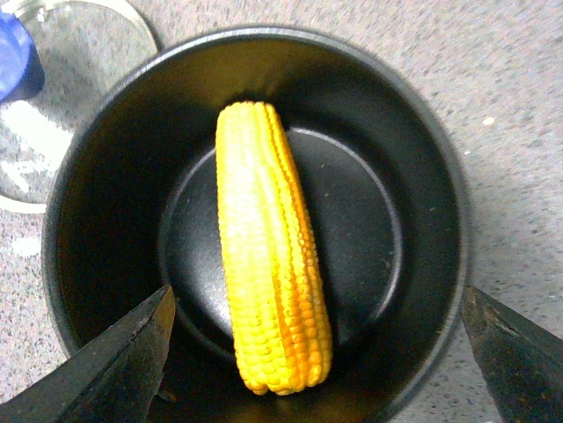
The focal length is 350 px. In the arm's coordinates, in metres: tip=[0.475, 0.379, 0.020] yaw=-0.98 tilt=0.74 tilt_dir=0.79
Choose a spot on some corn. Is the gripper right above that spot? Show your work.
Corn: at (282, 337)
Spot straight below the gripper: (323, 291)
Offset right in the picture ≈ -0.019 m
Offset up in the picture ≈ -0.021 m
Picture right, in the arm's axes = (cos(yaw), sin(yaw)) = (cos(-0.98), sin(-0.98)) = (0.557, -0.830)
Picture up, in the arm's axes = (-sin(yaw), cos(yaw)) = (0.830, 0.557)
Move = offset right × picture right + offset up × picture up = -0.019 × (0.557, -0.830) + (-0.021) × (0.830, 0.557) = (-0.028, 0.004) m
New position = tip + move = (0.475, 0.379) + (-0.028, 0.004) = (0.447, 0.383) m
Length of the move = √((-0.028)² + 0.004²) = 0.028 m
Lined up (within 0.02 m)? 0.028 ≥ 0.02, so no
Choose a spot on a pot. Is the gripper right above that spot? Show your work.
Pot: at (132, 229)
Spot straight below the gripper: (323, 291)
Offset right in the picture ≈ -0.109 m
Offset up in the picture ≈ 0.033 m
Picture right, in the arm's axes = (cos(yaw), sin(yaw)) = (cos(-0.98), sin(-0.98)) = (0.557, -0.830)
Picture up, in the arm's axes = (-sin(yaw), cos(yaw)) = (0.830, 0.557)
Move = offset right × picture right + offset up × picture up = -0.109 × (0.557, -0.830) + 0.033 × (0.830, 0.557) = (-0.033, 0.109) m
New position = tip + move = (0.475, 0.379) + (-0.033, 0.109) = (0.442, 0.488) m
Length of the move = √((-0.033)² + 0.109²) = 0.114 m
Lined up (within 0.02 m)? 0.114 ≥ 0.02, so no
